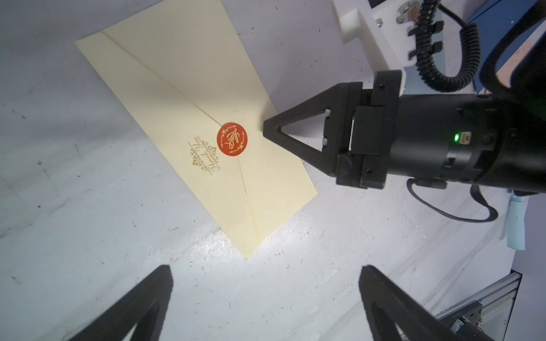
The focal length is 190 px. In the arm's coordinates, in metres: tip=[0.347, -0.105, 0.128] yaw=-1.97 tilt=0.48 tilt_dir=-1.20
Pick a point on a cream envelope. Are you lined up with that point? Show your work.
Cream envelope: at (171, 60)
Spot straight below the gripper: (231, 206)
Error right in the image ≈ -0.046 m
Error up in the image ≈ 0.123 m
Image right, in the arm's axes = (cos(yaw), sin(yaw)) = (cos(-1.97), sin(-1.97)) = (-0.389, -0.921)
Image up, in the arm's axes = (-sin(yaw), cos(yaw)) = (0.921, -0.389)
Move = error right × image right + error up × image up = -0.046 × (-0.389, -0.921) + 0.123 × (0.921, -0.389) = (0.131, -0.005) m
New position = tip + move = (0.347, -0.105) + (0.131, -0.005) = (0.478, -0.110) m
Distance to move = √(0.131² + (-0.005)²) = 0.131 m
Lined up (within 0.02 m)? 0.131 ≥ 0.02, so no
